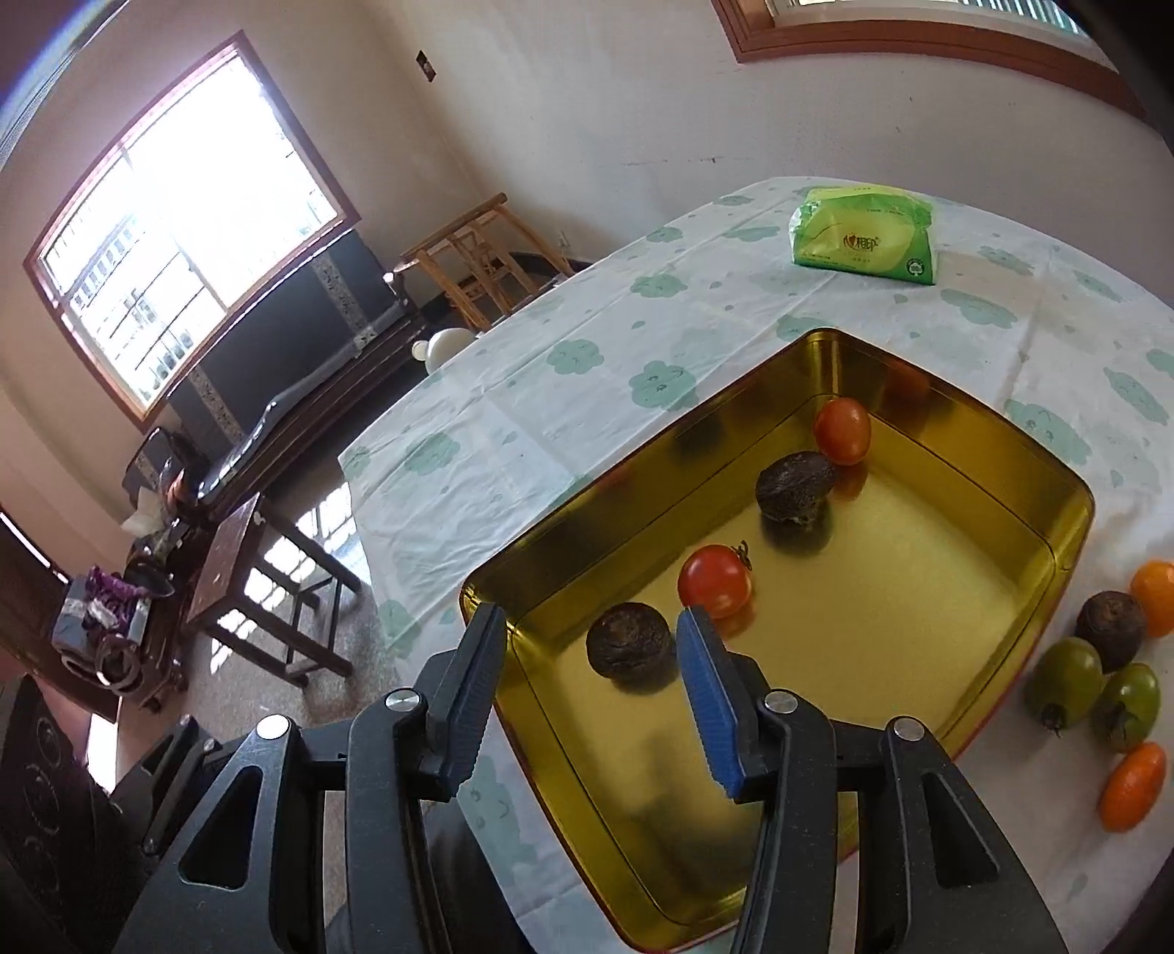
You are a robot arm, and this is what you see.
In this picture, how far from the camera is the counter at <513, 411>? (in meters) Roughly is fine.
0.36
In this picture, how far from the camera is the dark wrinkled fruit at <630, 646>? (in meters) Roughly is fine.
0.18
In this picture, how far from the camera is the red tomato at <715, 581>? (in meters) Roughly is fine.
0.18
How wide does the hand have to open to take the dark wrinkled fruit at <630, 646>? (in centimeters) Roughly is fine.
4
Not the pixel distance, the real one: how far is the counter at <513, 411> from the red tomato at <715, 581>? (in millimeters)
239
